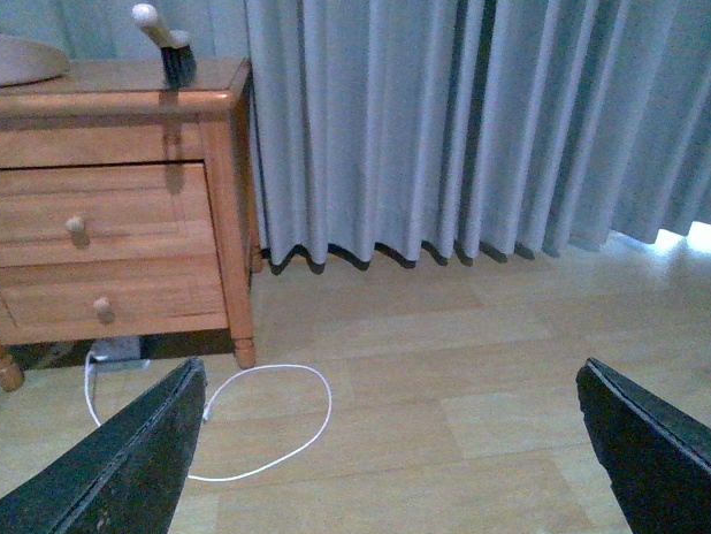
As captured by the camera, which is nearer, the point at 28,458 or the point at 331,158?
the point at 28,458

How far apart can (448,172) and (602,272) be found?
57.2 cm

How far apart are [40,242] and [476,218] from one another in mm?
810

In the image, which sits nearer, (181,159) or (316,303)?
(181,159)

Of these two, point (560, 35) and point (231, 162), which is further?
point (560, 35)

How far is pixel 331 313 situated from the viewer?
109.0cm

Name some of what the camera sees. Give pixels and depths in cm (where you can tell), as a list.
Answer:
- white looped cable (259, 416)
- brush (168, 43): 63.7 cm

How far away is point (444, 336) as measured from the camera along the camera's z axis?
1.018 metres

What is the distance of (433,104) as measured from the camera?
0.918m

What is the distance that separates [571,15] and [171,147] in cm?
78.4

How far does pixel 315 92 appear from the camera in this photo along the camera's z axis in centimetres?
87.5

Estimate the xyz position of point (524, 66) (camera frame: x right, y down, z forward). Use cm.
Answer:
(33.3, -39.6, 90.6)

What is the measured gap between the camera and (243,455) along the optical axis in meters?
0.734

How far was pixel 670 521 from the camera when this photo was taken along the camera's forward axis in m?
0.076

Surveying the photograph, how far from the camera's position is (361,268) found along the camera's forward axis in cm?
124.9

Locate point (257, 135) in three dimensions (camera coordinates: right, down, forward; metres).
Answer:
(-0.202, -0.270, 0.940)

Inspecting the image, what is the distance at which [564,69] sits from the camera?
91.1 cm

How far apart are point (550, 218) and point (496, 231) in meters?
0.152
